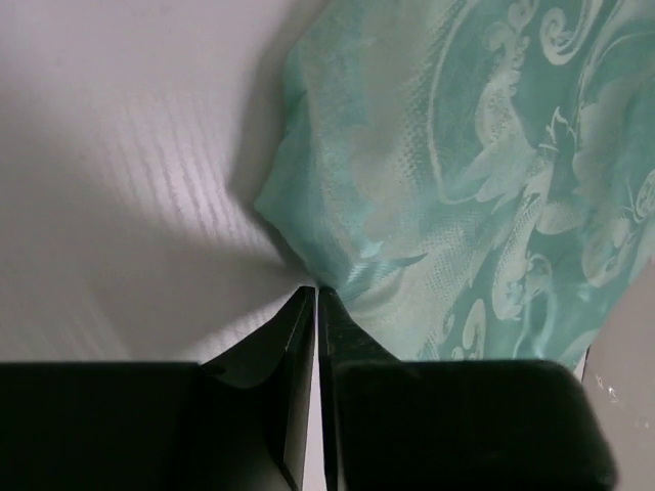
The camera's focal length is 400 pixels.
What depth does the camera see the spot at pixel (294, 136) at, in cm? Round it. Just the number. -> 12
I need the actual distance from the spot at pixel (513, 166) to the spot at pixel (294, 136), not the on-screen one. In cm, please. Round it. Just the number. -> 11
Can you see whether the spot at pixel (60, 247) or the spot at pixel (486, 444) is farther from the camera? -> spot at pixel (60, 247)
What's the length of the vector from the spot at pixel (60, 247) to the spot at pixel (486, 444), in cm? Round it. Just the number. -> 11
Which has the lower depth value, the spot at pixel (306, 186) or the spot at pixel (513, 166)? -> spot at pixel (306, 186)
Which of the spot at pixel (488, 138) or the spot at pixel (511, 313) is the shorter distance from the camera? -> spot at pixel (488, 138)
